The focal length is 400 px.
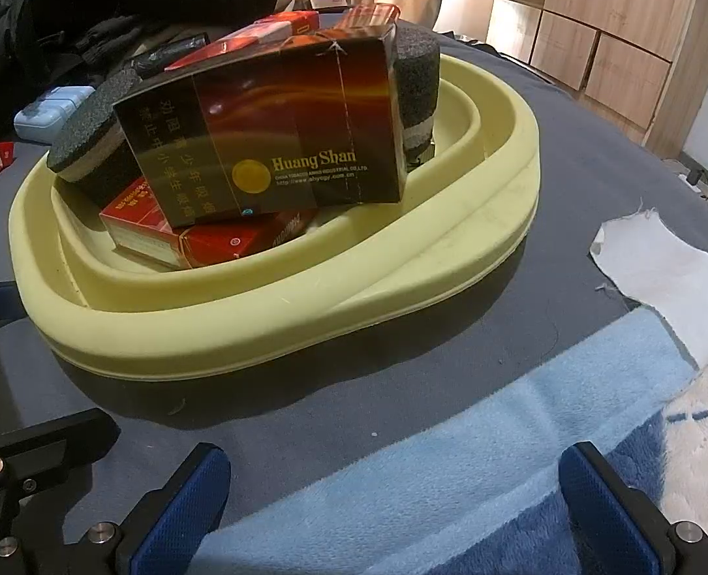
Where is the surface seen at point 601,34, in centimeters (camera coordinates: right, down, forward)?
(99.0, -112.2, 120.6)

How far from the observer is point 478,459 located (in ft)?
0.36

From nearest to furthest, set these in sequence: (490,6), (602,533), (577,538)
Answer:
(602,533)
(577,538)
(490,6)

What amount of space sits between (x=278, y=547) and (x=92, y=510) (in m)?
0.07

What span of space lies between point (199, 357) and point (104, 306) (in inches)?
2.63

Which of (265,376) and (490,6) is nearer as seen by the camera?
(265,376)

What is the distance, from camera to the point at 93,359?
10.2 cm

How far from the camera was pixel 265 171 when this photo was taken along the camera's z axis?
137 mm

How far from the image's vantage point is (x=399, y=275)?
0.378 feet

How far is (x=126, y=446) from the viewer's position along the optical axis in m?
0.12

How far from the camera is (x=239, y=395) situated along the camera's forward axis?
135 mm

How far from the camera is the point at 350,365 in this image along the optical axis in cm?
14.3

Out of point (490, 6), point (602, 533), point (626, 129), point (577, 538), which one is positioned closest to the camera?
point (602, 533)

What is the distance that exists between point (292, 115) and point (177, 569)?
134 millimetres

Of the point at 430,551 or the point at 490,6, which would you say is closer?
the point at 430,551

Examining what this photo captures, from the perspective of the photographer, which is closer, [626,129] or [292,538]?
[292,538]

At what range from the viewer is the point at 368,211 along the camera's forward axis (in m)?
0.14

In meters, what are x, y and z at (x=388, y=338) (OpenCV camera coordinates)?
(0.013, 0.019, 0.150)

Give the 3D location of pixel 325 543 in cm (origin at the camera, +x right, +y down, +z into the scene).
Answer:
(-0.9, 7.0, 9.4)

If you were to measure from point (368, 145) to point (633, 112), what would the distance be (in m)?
1.72

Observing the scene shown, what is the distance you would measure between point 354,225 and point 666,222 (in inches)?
8.05

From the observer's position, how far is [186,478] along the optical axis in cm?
9.0
